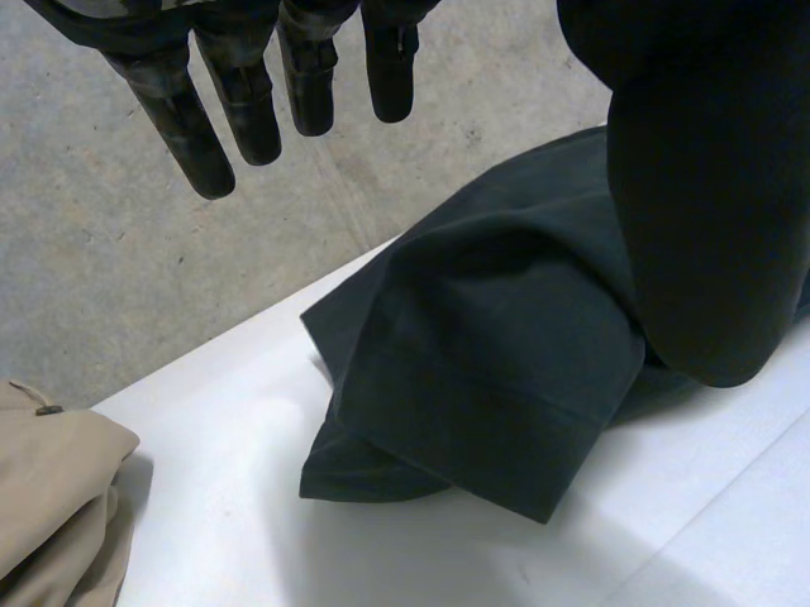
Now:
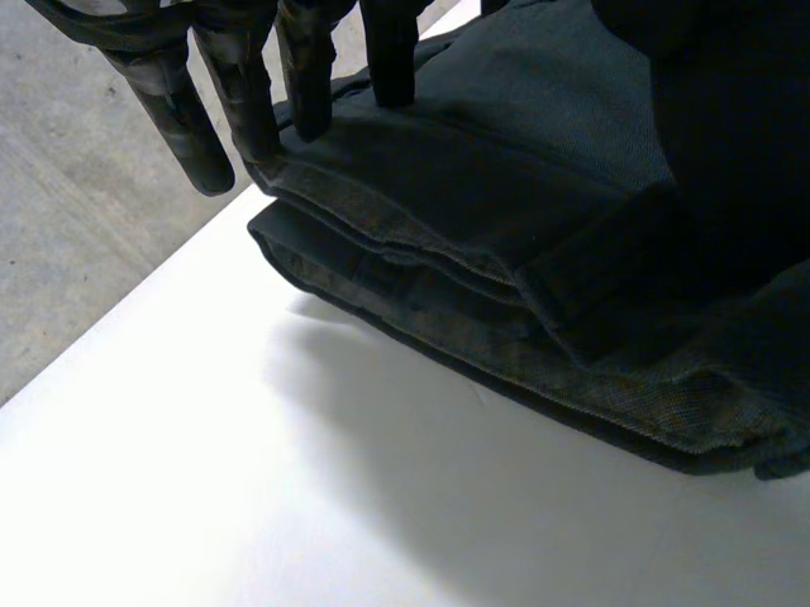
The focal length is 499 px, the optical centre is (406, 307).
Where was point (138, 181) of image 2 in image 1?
[380, 181]
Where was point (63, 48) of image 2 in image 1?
[363, 77]
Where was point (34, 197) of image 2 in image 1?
[312, 176]
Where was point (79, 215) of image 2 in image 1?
[334, 196]
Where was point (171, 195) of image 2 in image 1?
[398, 197]
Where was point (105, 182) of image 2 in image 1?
[358, 176]
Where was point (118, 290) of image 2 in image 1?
[342, 258]
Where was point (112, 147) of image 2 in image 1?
[370, 152]
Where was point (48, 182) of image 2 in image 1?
[324, 168]
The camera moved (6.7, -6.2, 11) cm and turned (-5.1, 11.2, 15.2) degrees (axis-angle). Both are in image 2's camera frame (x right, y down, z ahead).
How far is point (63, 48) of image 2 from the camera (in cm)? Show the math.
Same point in image 1: (363, 77)
Lens distortion: small
With the camera's turn undone = (363, 77) rotated by (5.1, -11.2, -15.2) degrees = (186, 43)
Disparity in x = 186 - 63 = 123 px
Pixels from centre = 186 - 406 = -220 px
Depth = (focal length × move right - pixels from centre × move ahead) / disparity = (499 × 6.7 - (-220) × 11) / 123 = (3343.3 - (-2420)) / 123 = 5763.3 / 123 = 46.9 cm
